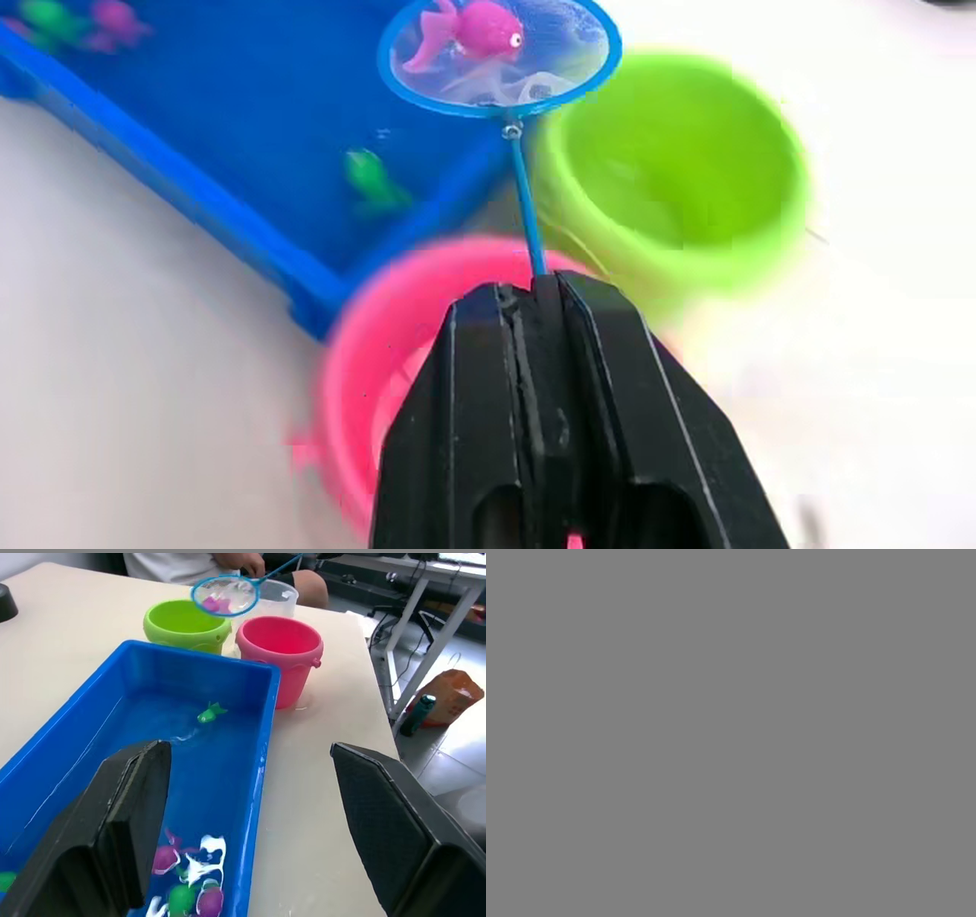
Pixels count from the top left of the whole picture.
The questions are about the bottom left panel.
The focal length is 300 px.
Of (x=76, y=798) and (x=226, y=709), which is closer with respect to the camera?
(x=76, y=798)

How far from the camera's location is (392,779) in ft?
0.222

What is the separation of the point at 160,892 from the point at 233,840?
0.069 m

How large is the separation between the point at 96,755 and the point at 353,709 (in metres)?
0.340

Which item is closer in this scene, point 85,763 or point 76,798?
point 76,798

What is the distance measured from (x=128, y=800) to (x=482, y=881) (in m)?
0.067

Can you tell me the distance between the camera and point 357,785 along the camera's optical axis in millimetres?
81

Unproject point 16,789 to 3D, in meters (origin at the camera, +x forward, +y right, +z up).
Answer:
(0.224, -0.171, -0.042)

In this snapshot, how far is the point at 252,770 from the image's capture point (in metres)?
0.236

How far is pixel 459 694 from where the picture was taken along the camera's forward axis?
129.3cm

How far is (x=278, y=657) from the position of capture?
13.33 inches

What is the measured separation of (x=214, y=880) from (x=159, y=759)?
0.588 ft

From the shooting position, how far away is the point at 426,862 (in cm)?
5.7

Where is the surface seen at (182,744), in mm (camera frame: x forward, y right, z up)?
(332, -66, -12)

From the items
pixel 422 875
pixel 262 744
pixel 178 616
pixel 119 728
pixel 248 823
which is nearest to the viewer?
pixel 422 875

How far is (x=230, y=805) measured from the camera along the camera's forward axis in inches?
11.01

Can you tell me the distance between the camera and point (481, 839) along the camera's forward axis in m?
0.379
